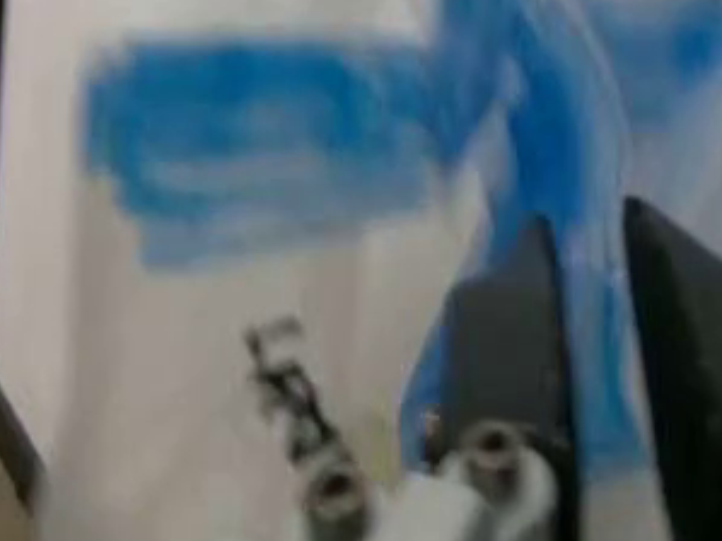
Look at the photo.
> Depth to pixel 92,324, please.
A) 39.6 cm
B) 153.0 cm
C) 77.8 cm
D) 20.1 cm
C
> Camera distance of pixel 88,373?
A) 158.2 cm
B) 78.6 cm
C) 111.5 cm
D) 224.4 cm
B
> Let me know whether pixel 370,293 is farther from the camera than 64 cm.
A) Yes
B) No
B
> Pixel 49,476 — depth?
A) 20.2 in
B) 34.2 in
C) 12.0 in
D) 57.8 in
B
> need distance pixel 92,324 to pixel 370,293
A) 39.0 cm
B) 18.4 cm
A
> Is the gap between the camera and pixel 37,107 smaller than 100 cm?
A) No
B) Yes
B
